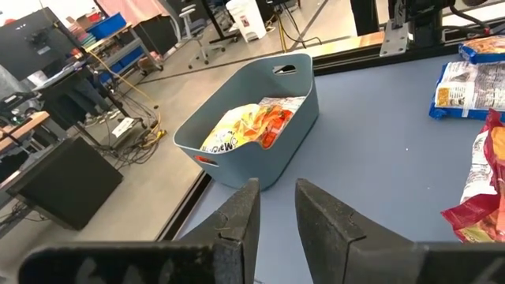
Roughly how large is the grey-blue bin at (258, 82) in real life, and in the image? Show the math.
Physical size ≈ 27.2 cm
Opposite edges: (208, 173), (312, 69)
Size in pixels = √((312 - 208)² + (173 - 69)²) = 147 px
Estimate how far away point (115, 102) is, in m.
3.163
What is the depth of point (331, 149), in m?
0.440
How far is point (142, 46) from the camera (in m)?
4.660
